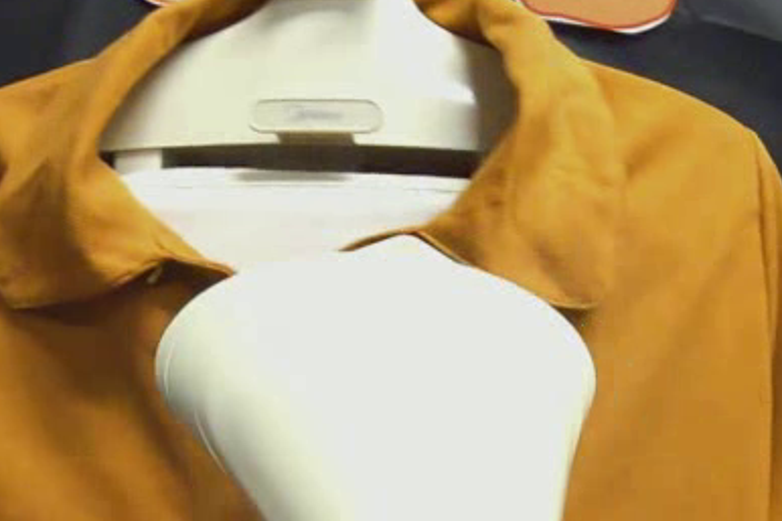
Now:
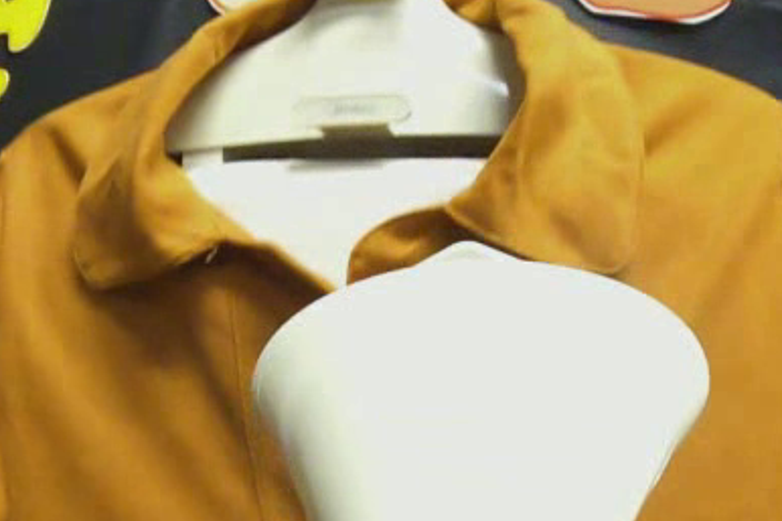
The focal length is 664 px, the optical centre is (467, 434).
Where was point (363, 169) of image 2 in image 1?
[325, 183]
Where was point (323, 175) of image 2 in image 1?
[279, 188]
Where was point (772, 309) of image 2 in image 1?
[739, 343]
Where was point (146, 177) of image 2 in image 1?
[80, 182]
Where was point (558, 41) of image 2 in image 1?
[546, 55]
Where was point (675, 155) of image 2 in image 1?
[654, 182]
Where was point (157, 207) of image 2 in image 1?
[92, 218]
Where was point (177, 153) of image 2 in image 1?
[110, 154]
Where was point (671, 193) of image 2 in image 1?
[650, 224]
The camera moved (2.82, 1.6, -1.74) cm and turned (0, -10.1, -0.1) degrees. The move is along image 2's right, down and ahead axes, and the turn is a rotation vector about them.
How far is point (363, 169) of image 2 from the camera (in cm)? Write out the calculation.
In image 1: (325, 183)
Lens distortion: too large to triangulate
Depth by eye: about 23.7 cm
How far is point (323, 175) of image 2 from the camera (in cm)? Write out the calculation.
In image 1: (279, 188)
Lens distortion: too large to triangulate
Depth by eye: about 23.7 cm
